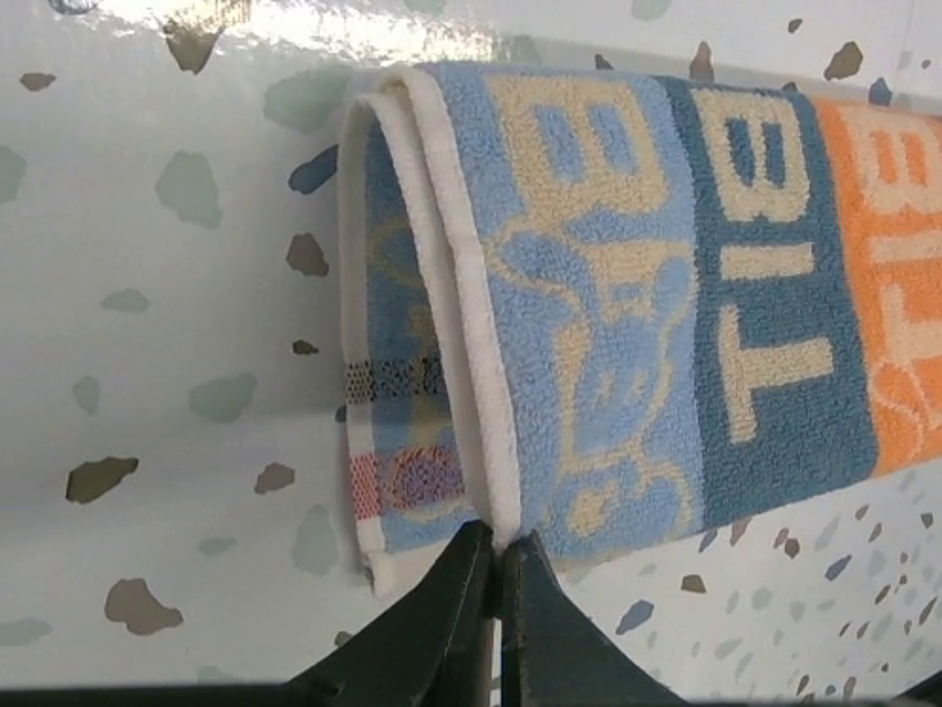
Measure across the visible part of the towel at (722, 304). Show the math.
True span ~ 10.6 cm
Endpoints: (691, 82), (752, 512)
Apparent span = sqrt((752 - 691)**2 + (512 - 82)**2) = 434 px
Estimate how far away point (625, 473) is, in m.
0.16
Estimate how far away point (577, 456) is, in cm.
14.7
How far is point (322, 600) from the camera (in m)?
0.20
